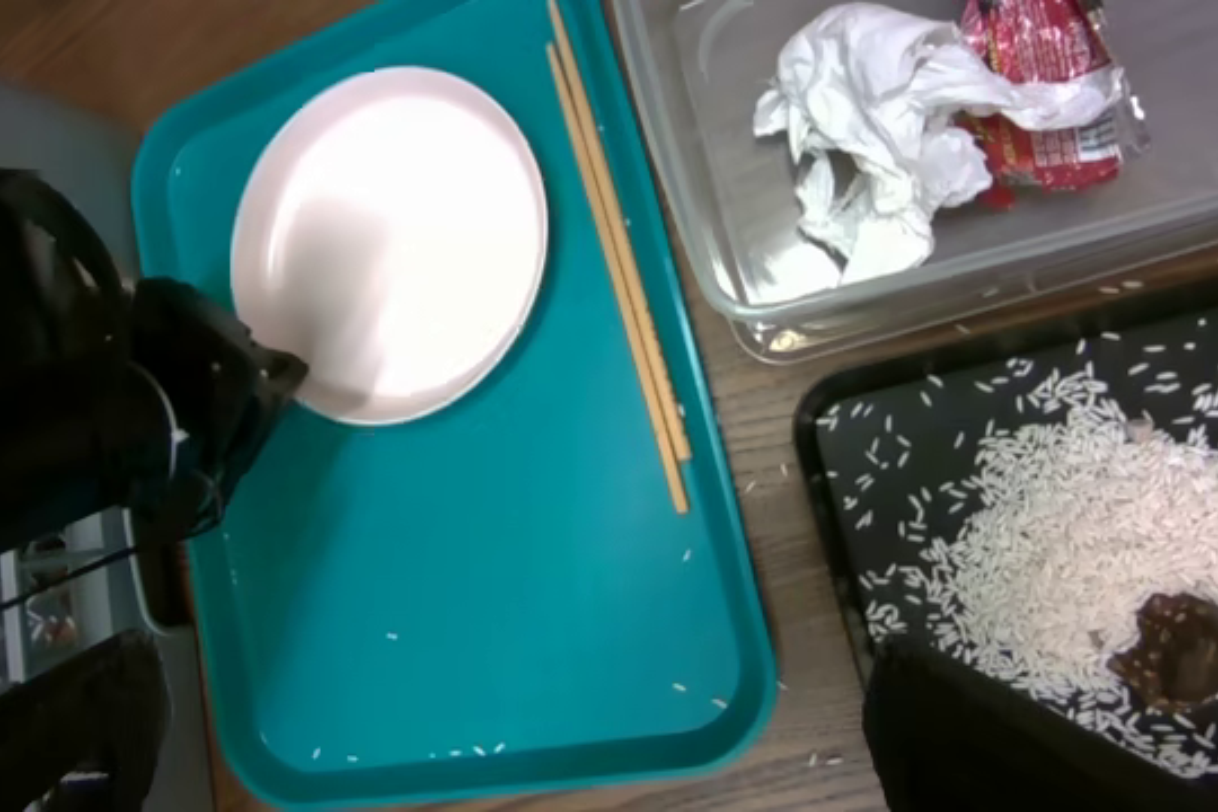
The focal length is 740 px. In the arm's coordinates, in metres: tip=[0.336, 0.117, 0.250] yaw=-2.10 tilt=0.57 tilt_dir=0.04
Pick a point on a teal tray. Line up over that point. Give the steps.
Teal tray: at (470, 531)
Where the gripper would land: (696, 504)
Offset right in the picture ≈ -0.113 m
Offset up in the picture ≈ -0.019 m
Picture right, in the arm's axes = (cos(yaw), sin(yaw)) = (cos(-2.10), sin(-2.10)) = (-0.505, -0.863)
Picture up, in the arm's axes = (-sin(yaw), cos(yaw)) = (0.863, -0.505)
Move = offset right · picture right + offset up · picture up = -0.113 · (-0.505, -0.863) + (-0.019) · (0.863, -0.505) = (0.041, 0.107) m
New position = tip + move = (0.336, 0.117) + (0.041, 0.107) = (0.377, 0.224) m
Distance to move = √(0.041² + 0.107²) = 0.115 m
Lined up to begin with (within 0.02 m)? 0.115 ≥ 0.02, so no
